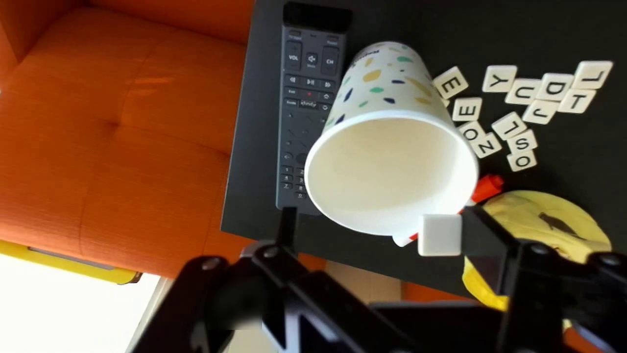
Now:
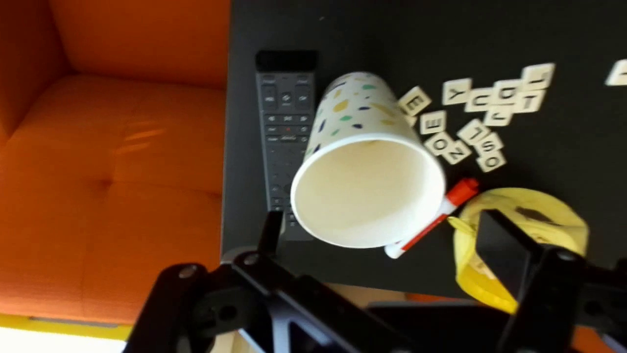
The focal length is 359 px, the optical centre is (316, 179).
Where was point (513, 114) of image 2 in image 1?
[556, 113]
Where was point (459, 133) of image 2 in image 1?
[494, 125]
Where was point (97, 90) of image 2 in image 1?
[115, 28]
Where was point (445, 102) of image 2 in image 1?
[484, 88]
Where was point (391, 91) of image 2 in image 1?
[426, 68]
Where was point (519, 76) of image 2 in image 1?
[572, 71]
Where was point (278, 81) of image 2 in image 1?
[305, 39]
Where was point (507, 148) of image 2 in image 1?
[540, 149]
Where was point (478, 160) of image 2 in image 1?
[508, 157]
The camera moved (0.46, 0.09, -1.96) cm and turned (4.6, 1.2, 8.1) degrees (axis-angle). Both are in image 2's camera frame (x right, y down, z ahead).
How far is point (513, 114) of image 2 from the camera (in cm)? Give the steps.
Same point in image 1: (556, 113)
Lens distortion: small
Corrected for the turn = (556, 113) rotated by (-4.6, -1.2, -8.1) degrees = (533, 111)
Disparity in x = 533 - 513 = 20 px
Pixels from centre = 533 - 316 = 217 px
Depth = (focal length · move right - pixels from centre · move ahead) / disparity = (359 · 0.46 - 217 · (-1.96)) / 20 = (165.14 - (-425.32)) / 20 = 590.46 / 20 = 29.5 cm
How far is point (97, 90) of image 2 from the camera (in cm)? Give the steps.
Same point in image 1: (115, 28)
Lens distortion: small
Corrected for the turn = (115, 28) rotated by (-4.6, -1.2, -8.1) degrees = (93, 89)
Disparity in x = 93 - 97 = -4 px, too small to triangulate
Depth ≈ 72.0 cm
